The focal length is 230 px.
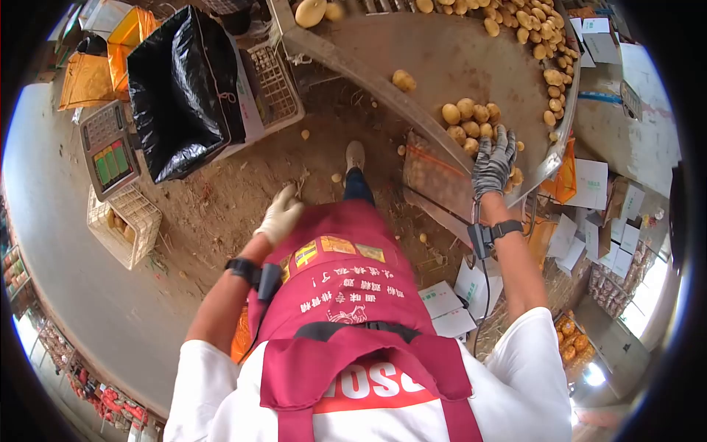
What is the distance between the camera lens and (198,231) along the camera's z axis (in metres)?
1.161

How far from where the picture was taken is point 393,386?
6.31 inches

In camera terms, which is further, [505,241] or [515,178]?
[515,178]

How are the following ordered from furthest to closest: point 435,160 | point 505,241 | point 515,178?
point 435,160
point 515,178
point 505,241

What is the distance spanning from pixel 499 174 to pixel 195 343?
56.5 centimetres

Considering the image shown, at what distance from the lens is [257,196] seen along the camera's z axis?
3.664 feet

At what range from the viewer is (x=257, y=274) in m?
0.364

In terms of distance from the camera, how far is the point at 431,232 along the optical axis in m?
1.297

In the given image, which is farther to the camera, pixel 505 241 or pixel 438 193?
pixel 438 193

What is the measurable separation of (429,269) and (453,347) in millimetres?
1291

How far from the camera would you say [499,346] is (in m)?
0.233

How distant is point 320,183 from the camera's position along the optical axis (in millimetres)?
1126

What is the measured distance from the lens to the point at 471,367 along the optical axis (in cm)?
16.6

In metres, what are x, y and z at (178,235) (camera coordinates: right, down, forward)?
(-1.048, 0.103, 1.146)

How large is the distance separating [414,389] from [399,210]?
3.699ft

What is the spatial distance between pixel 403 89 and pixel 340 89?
0.744 metres

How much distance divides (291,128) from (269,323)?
916 millimetres

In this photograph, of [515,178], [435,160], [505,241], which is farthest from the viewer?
[435,160]

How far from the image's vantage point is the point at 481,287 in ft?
3.976

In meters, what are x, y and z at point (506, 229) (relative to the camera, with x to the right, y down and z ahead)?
(0.286, 0.019, 0.322)

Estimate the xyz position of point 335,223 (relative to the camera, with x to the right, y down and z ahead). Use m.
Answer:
(-0.023, 0.013, 0.601)

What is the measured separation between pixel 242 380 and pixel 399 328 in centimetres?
20.7
